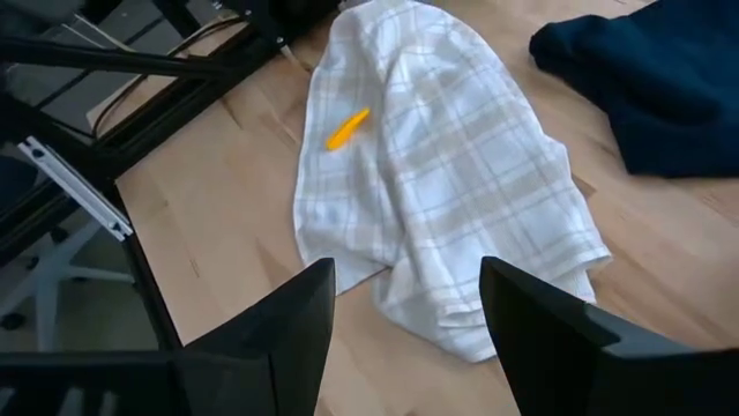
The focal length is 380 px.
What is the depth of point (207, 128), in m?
0.53
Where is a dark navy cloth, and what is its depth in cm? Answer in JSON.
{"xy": [647, 80], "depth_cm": 33.8}
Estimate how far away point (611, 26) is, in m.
0.38
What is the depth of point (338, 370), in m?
0.33
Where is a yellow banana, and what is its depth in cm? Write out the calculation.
Pixel: (345, 131)
Edges: (328, 149), (367, 110)
Size in pixels = √((367 - 328)² + (149 - 110)²) = 55 px
Physical size ≈ 6.4 cm
Depth = focal length × physical size / size in pixels = 380 × 6.4 / 55 = 44.2 cm
